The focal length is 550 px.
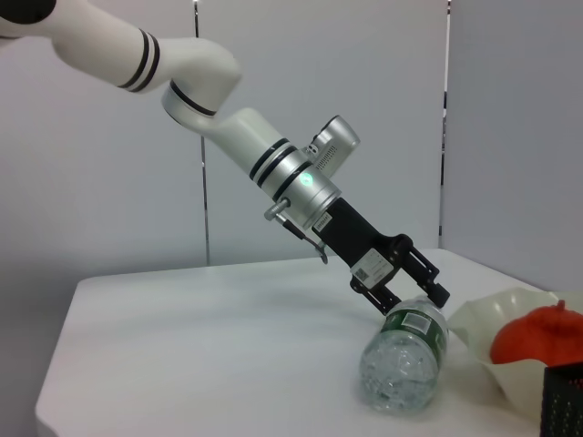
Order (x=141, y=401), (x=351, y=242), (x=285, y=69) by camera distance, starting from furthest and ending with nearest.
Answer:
(x=285, y=69) > (x=351, y=242) > (x=141, y=401)

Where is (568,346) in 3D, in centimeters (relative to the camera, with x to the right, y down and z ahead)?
(21.1, 9.9, 43.3)

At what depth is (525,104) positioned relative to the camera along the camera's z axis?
747 millimetres

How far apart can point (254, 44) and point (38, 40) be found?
0.303m

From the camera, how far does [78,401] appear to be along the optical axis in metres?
0.458

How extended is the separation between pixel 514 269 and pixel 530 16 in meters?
0.341

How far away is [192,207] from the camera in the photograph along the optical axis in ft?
2.865

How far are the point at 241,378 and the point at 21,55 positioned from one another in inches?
22.39

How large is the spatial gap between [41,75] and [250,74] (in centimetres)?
29.6

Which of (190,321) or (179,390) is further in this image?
(190,321)

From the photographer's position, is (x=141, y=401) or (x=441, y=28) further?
(x=441, y=28)

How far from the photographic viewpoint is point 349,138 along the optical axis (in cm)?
55.7

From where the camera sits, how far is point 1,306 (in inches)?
32.41

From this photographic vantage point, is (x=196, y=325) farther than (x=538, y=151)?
No

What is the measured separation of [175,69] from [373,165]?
0.480 m

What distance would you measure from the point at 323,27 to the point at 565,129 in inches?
15.28

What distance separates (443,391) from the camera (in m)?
0.468

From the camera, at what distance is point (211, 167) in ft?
2.851

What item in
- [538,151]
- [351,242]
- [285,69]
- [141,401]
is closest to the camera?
[141,401]

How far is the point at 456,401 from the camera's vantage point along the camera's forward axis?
0.450 m

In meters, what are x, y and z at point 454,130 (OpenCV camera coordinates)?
(0.258, -0.147, 0.914)

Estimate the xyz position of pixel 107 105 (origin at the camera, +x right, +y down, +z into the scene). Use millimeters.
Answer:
(-278, -168, 813)

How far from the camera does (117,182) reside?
83.7cm
